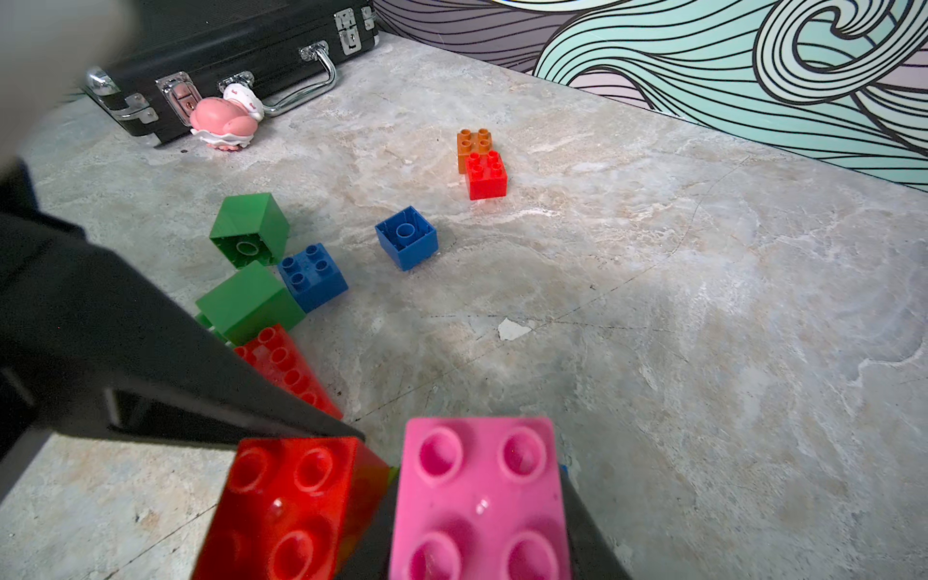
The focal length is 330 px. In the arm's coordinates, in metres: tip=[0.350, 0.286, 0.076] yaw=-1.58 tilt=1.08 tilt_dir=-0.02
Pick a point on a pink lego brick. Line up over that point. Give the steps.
Pink lego brick: at (478, 526)
Going straight down, the gripper lands at: (474, 472)
Offset right in the picture: about 0.000 m
Offset up in the picture: about -0.013 m
Picture right, in the arm's axes = (cos(yaw), sin(yaw)) = (cos(-1.58), sin(-1.58)) = (-0.009, -1.000)
Picture up, in the arm's axes = (-sin(yaw), cos(yaw)) = (1.000, -0.009)
Move = offset right * picture right + offset up * picture up = 0.000 * (-0.009, -1.000) + (-0.013) * (1.000, -0.009) = (-0.013, 0.000) m
Target = tip + move = (0.350, 0.286) + (-0.013, 0.000) = (0.337, 0.286) m
Distance to move = sqrt((-0.013)^2 + 0.000^2) = 0.013 m
Lined up before moving (within 0.02 m)? 0.013 < 0.02, so yes
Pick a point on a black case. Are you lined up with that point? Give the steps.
Black case: at (208, 39)
Going straight down, the gripper lands at: (474, 472)
Offset right in the picture: about -0.257 m
Offset up in the picture: about 0.346 m
Picture right, in the arm's axes = (cos(yaw), sin(yaw)) = (cos(-1.58), sin(-1.58)) = (-0.009, -1.000)
Picture up, in the arm's axes = (-sin(yaw), cos(yaw)) = (1.000, -0.009)
Move = offset right * picture right + offset up * picture up = -0.257 * (-0.009, -1.000) + 0.346 * (1.000, -0.009) = (0.348, 0.254) m
Target = tip + move = (0.350, 0.286) + (0.348, 0.254) = (0.698, 0.540) m
Distance to move = sqrt(0.348^2 + 0.254^2) = 0.431 m
Lined up (within 0.02 m)? 0.431 >= 0.02, so no
